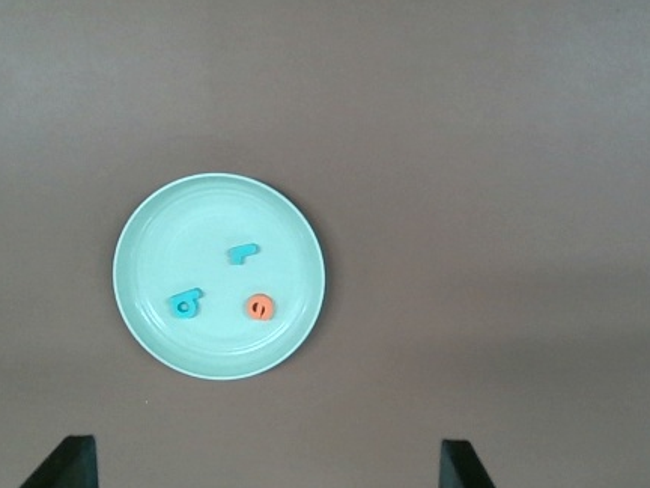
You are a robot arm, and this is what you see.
Operator: Is the spot at <640, 416> in excess of 400 mm from the lens? Answer yes or no.
Robot: Yes.
Operator: Find the distance between the spot at <115, 402> and the camera.
Robot: Around 592 mm.
Operator: How far does the camera sit from the spot at <124, 204>?
Robot: Around 558 mm.
Operator: Is the spot at <36, 142> less than 700 mm from the camera? Answer yes or no.
Robot: Yes.
Operator: Report the point-to-point distance between the spot at <36, 142> and the spot at <115, 402>.
Robot: Around 271 mm.
